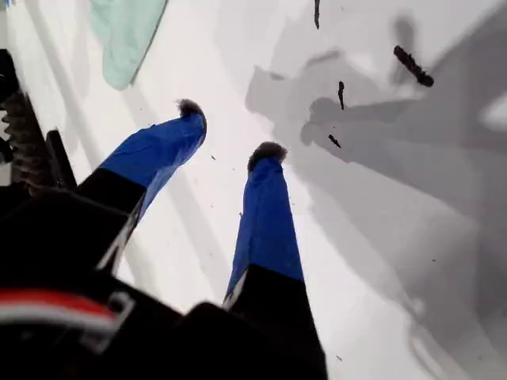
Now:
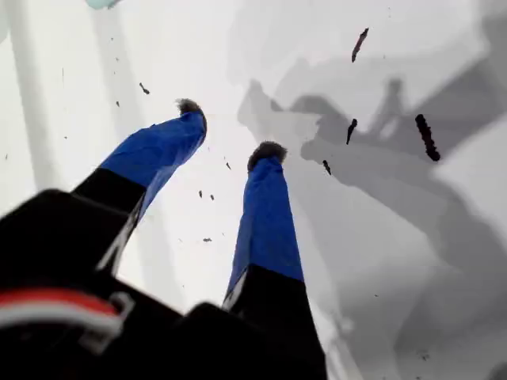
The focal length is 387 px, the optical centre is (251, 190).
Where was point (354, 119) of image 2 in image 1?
[340, 82]
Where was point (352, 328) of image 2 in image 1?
[425, 308]
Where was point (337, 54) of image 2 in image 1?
[305, 29]
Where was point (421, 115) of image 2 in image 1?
[397, 47]
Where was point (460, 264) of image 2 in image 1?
[503, 186]
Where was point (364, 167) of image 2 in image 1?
[367, 125]
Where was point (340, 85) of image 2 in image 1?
[317, 56]
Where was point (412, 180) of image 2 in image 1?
[416, 116]
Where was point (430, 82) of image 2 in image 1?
[392, 12]
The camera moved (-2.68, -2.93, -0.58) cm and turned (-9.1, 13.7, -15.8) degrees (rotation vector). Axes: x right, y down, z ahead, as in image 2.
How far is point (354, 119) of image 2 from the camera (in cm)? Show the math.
Match in image 1: (340, 82)
Lens distortion: small
Corrected for the turn = (340, 82) rotated by (9.1, -13.7, 15.8) degrees = (284, 35)
Parallax in y = 35 - 119 = -84 px
Pixels from centre = 35 - 190 = -155 px
Depth = (focal length · move down - pixels from centre · move ahead) / parallax = (387 · (-2.93) - (-155) · (-0.58)) / (-84) = (-1133.91 - 89.9) / (-84) = -1223.81 / (-84) = 14.6 cm
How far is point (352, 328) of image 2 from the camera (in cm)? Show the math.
Match in image 1: (425, 308)
Lens distortion: small
Corrected for the turn = (425, 308) rotated by (9.1, -13.7, 15.8) degrees = (293, 265)
Parallax in y = 265 - 328 = -63 px
Pixels from centre = 265 - 190 = 75 px
Depth = (focal length · move down - pixels from centre · move ahead) / parallax = (387 · (-2.93) - 75 · (-0.58)) / (-63) = (-1133.91 - (-43.5)) / (-63) = -1090.41 / (-63) = 17.3 cm
